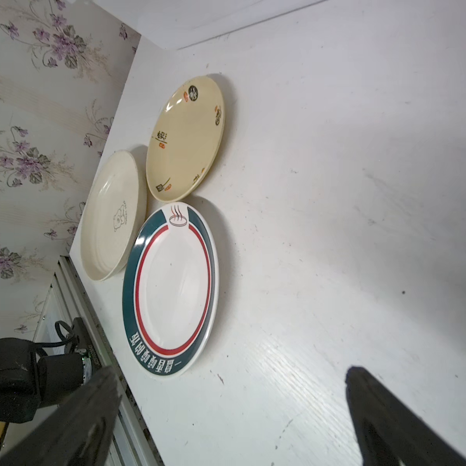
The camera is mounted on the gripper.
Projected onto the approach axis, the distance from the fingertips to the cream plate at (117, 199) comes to 35.8 cm.
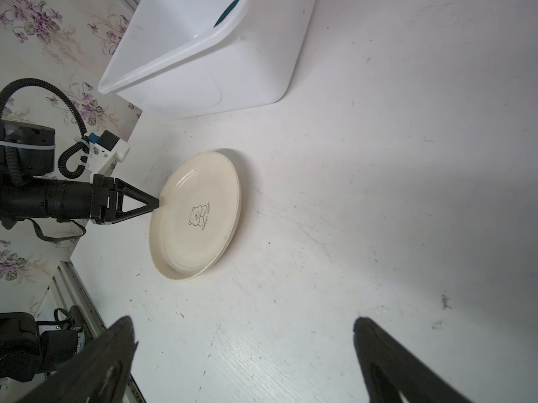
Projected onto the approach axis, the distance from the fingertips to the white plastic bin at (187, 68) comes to 31.3 cm.
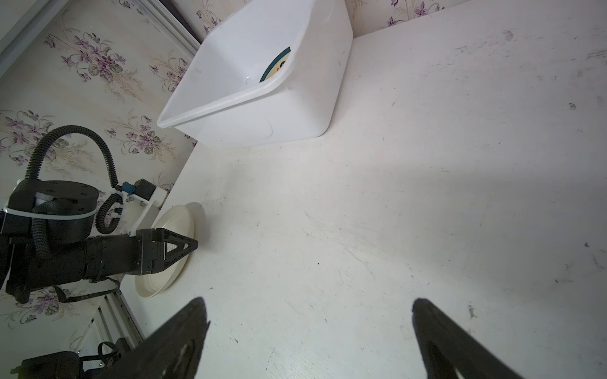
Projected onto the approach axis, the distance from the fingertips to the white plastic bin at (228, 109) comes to 32.2 cm.
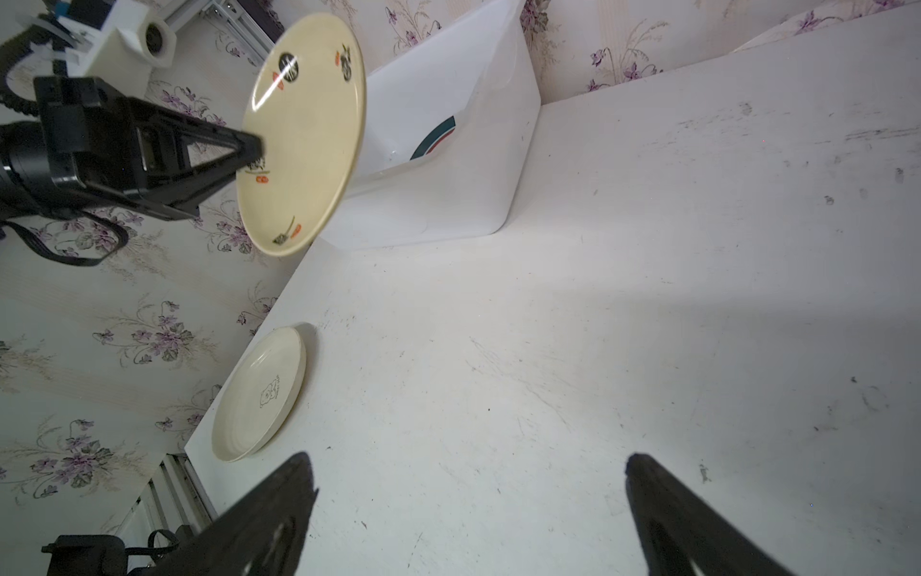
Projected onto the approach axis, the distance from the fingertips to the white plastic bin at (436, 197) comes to 32.0 cm.
